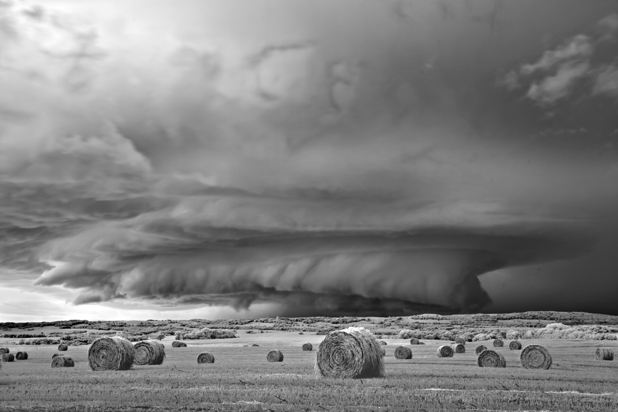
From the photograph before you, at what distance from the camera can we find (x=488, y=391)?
19.2 meters

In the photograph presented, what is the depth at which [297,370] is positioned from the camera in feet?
93.6

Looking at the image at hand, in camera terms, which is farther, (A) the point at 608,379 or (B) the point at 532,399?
(A) the point at 608,379

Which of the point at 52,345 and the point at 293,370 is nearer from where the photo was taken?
the point at 293,370

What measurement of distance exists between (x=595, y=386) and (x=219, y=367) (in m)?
17.7

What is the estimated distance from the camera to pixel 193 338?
79.9 m

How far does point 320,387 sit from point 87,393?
7920 millimetres

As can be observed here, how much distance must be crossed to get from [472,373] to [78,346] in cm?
5259

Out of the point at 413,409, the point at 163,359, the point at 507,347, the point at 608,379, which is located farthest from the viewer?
the point at 507,347

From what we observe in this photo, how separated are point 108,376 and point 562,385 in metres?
19.0

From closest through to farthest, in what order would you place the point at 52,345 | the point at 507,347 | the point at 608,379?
the point at 608,379
the point at 507,347
the point at 52,345

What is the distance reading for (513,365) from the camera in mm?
33344

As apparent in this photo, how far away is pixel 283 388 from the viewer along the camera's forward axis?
20.1 m

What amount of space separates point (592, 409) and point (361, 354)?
1084 centimetres

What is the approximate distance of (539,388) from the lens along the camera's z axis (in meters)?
20.5

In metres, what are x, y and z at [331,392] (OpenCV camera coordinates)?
(0.74, 6.26, 19.52)

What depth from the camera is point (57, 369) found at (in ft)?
100

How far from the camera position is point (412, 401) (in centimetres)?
1723

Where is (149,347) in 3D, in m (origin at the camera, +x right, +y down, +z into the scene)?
(-9.43, 8.34, 34.34)

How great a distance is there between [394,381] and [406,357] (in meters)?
16.0

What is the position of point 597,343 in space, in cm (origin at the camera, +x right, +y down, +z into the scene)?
(2730, 1304, 5509)

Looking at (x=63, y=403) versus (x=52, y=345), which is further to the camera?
(x=52, y=345)

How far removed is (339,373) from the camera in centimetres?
2536
